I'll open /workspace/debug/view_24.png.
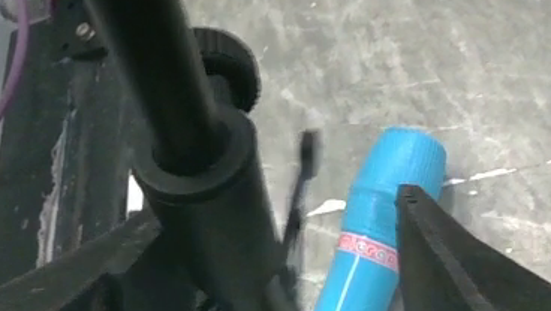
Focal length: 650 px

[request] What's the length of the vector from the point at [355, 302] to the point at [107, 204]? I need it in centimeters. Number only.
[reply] 19.2
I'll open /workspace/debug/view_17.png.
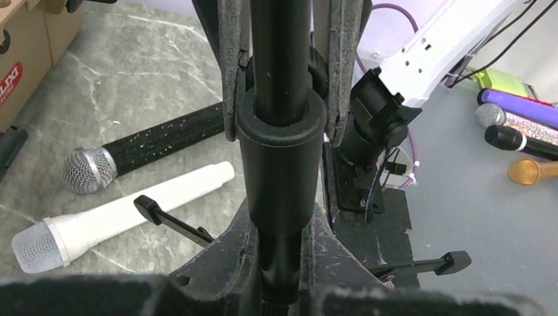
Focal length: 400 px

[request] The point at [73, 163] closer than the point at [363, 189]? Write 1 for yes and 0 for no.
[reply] 1
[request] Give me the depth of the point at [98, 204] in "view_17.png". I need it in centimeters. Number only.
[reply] 45.0
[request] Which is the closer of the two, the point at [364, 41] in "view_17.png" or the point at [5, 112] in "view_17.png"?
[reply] point at [5, 112] in "view_17.png"
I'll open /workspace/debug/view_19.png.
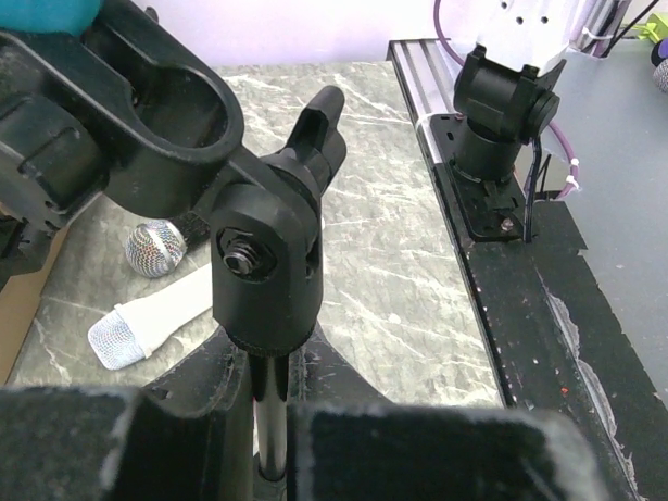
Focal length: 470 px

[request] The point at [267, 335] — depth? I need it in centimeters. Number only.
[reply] 9.3
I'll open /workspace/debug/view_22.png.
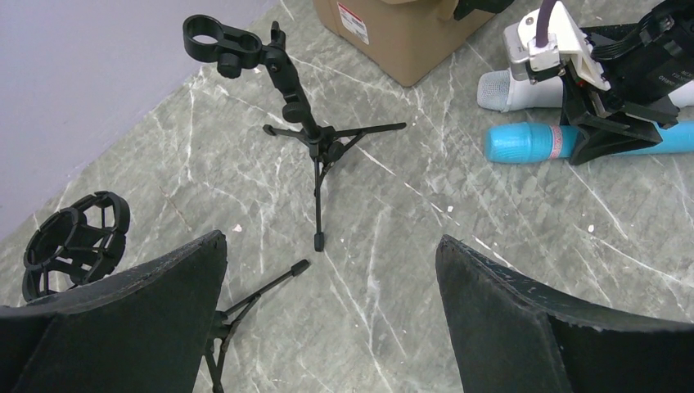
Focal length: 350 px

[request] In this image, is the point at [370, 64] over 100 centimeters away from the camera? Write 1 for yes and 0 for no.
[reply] 0
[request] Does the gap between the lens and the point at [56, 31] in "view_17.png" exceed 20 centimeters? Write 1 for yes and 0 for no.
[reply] 1
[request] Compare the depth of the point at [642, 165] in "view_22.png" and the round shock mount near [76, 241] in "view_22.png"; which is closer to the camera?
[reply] round shock mount near [76, 241] in "view_22.png"
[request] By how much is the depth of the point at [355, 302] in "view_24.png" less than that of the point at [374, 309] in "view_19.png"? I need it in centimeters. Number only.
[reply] 11.2
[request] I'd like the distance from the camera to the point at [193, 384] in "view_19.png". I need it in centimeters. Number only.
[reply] 8.0
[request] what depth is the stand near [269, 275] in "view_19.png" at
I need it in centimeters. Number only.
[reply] 8.1
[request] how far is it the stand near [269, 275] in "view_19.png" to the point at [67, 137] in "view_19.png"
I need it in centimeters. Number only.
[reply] 3.8
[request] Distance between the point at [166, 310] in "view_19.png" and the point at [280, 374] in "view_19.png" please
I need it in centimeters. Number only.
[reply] 29.3
